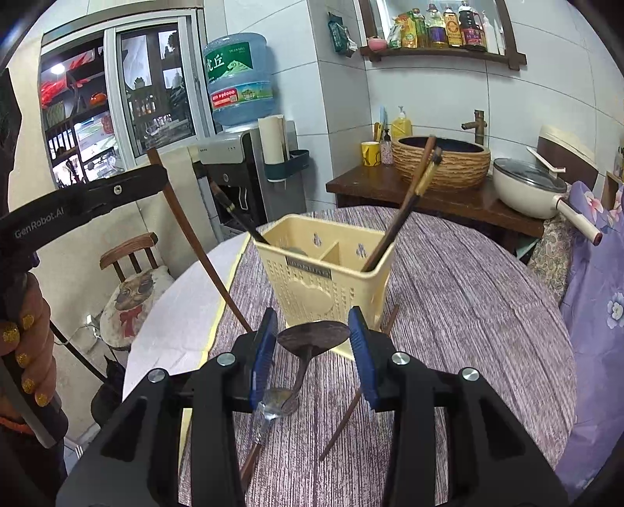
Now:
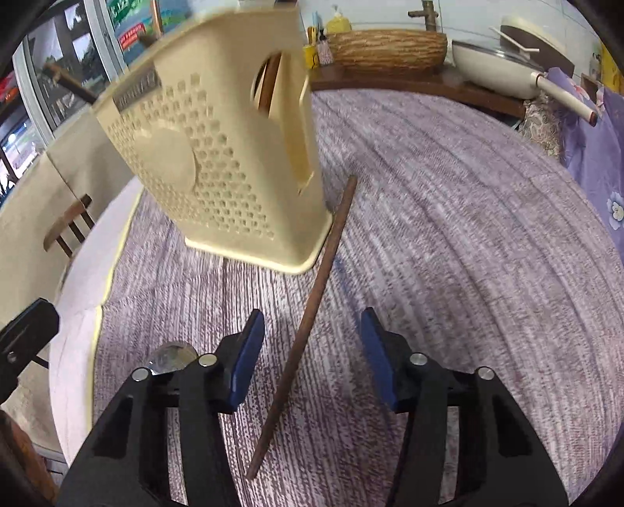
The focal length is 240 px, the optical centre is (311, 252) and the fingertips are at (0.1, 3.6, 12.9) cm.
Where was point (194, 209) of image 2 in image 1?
[310, 319]
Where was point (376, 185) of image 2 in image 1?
[410, 314]
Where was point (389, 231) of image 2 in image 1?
[410, 345]
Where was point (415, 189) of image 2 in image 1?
[431, 319]
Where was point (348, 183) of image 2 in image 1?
[393, 311]
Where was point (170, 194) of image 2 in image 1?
[298, 308]
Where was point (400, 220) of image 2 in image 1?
[417, 340]
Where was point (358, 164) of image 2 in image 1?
[402, 297]
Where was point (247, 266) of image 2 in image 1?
[331, 353]
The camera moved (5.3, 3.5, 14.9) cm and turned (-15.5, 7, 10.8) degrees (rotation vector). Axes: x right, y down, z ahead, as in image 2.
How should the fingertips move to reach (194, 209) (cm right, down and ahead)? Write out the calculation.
Match in image 1: (310, 319)
Lens distortion: too large to triangulate
Depth ≈ 14.9 cm
Right of the camera ≈ -8.1 cm
Down from the camera ≈ -3.0 cm
Offset = (right, down, depth) - fingertips = (-8.1, -3.0, 14.9) - (0.1, 3.6, 12.9) = (-8.2, -6.6, 2.0) cm
If I closed now, would that point be between the fingertips? no
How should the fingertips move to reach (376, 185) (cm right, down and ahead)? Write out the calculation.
Match in image 1: (410, 314)
Lens distortion: too large to triangulate
Depth ≈ 20.4 cm
Right of the camera ≈ 5.8 cm
Down from the camera ≈ -6.0 cm
Offset = (right, down, depth) - fingertips = (5.8, -6.0, 20.4) - (0.1, 3.6, 12.9) = (5.7, -9.6, 7.5) cm
If I closed now, would that point be between the fingertips? no
